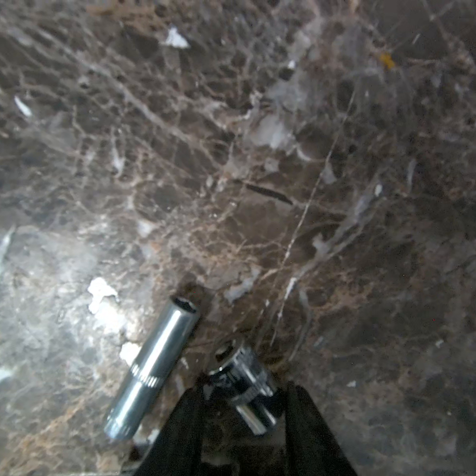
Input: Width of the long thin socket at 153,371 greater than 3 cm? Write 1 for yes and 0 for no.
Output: 0
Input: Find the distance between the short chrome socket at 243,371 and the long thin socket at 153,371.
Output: Around 2.9 cm
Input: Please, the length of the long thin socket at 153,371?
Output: Around 5.2 cm
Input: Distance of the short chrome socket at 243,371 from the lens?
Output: Around 9.0 cm
